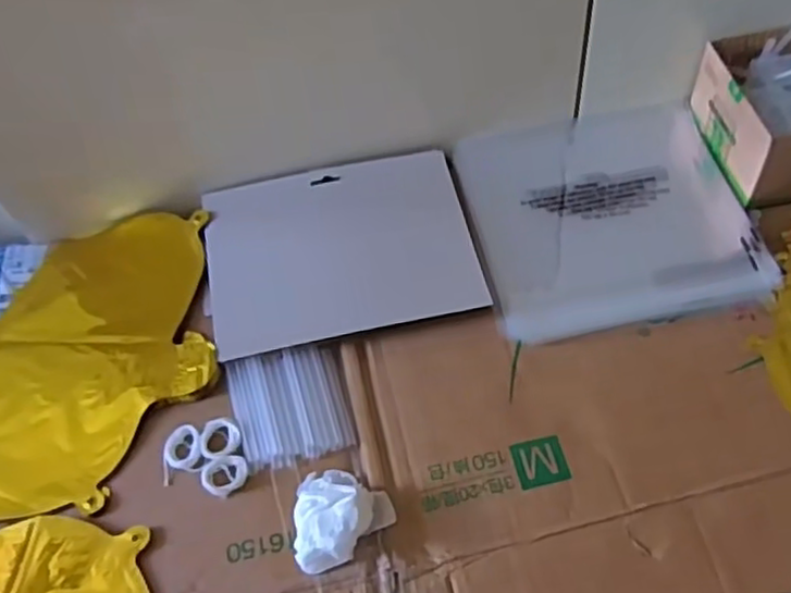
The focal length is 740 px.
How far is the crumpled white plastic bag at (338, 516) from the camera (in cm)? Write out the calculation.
Edges: (329, 469), (329, 572)
Real size ~ 6.3 cm
Size in the image = 572 - 469 = 103 px
Distance from the camera = focal length * real size / size in the image = 740 * 6.3 / 103 = 45.3 cm
